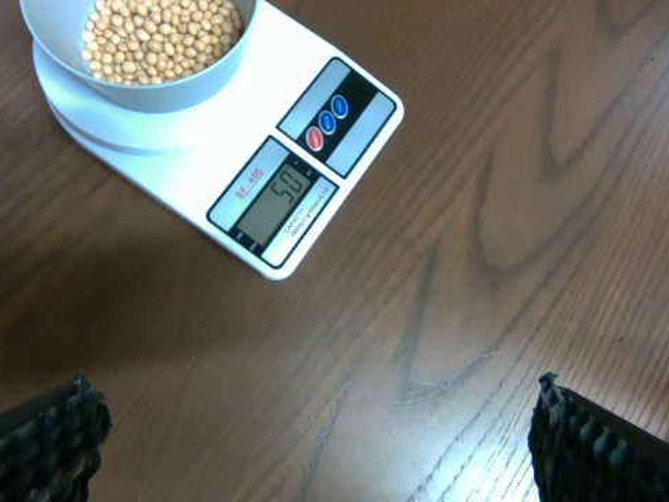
1. gripper axis vs the scale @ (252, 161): inside 2 cm? Reply YES or NO.
NO
2. Which way, and how far, should the hand shift sideways to be centered on the display, in cm? Tell me briefly.
Roughly 2.3 cm left for the display.
3. Report the distance the scale lies ahead of the fingertips along the gripper's heading. (Unit: cm) Tell me briefly.
Roughly 20.5 cm ahead of the tips.
4. Please estimate the fingertips' distance from the bowl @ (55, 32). (Unit: cm) Answer in a sentence.
The fingertips are 24.4 cm from the bowl.
5. What is the forward (approach-axis) distance from the jaw tips to the display, in cm? Tell me briefly.
Something like 20.0 cm.
